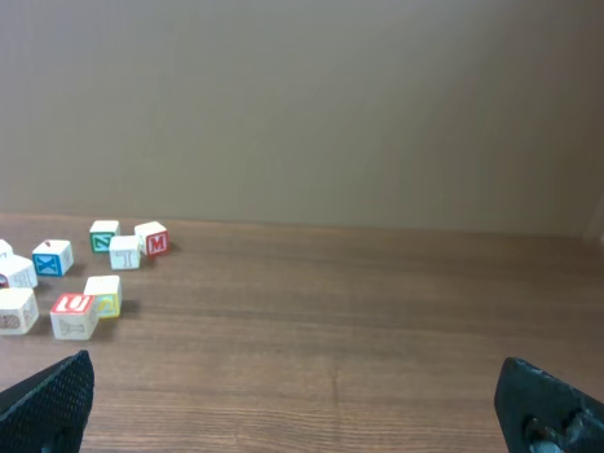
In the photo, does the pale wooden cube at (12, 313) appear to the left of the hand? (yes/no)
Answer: Yes.
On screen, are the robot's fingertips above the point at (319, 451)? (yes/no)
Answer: Yes.
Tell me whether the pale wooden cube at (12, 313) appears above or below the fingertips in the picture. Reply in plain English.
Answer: In the picture, the pale wooden cube at (12, 313) is above the fingertips.
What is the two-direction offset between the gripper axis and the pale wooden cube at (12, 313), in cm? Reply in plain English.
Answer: Aligning the claw with the pale wooden cube at (12, 313) in the gripper's own frame takes 25.2 centimeters to the left and 15.4 centimeters down.
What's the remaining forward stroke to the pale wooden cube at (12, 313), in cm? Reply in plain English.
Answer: The forward offset of the pale wooden cube at (12, 313) from the gripper's fingertips along the gripper's axis is 22.9 centimeters.
